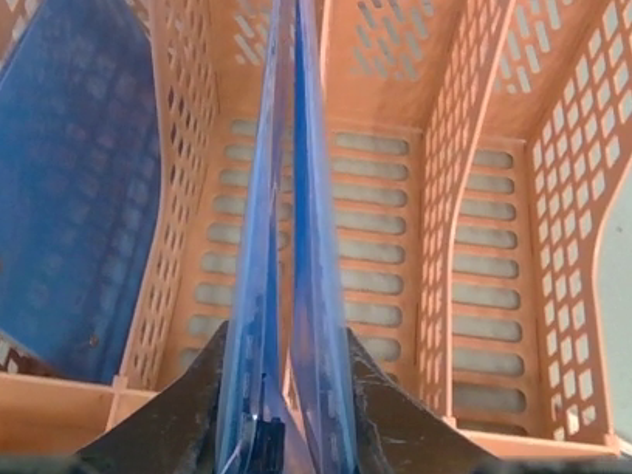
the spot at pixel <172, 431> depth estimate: 0.085 meters
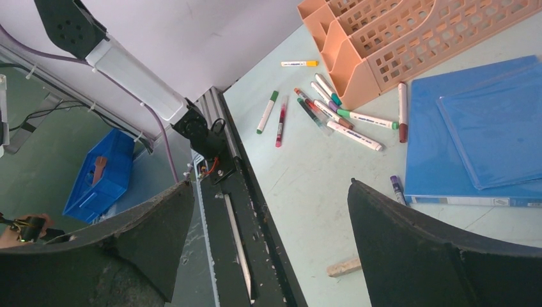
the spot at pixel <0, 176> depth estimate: 1.199 meters
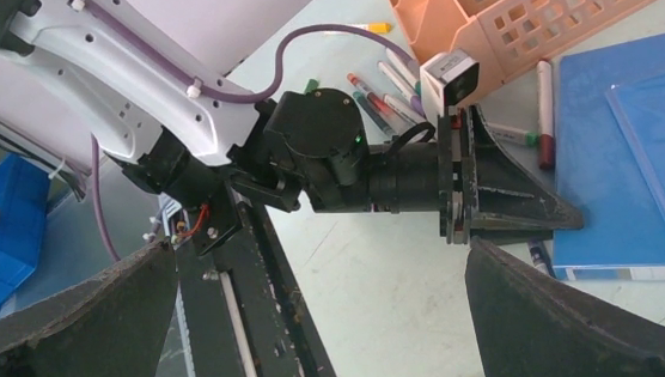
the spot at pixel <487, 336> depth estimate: 0.130 meters
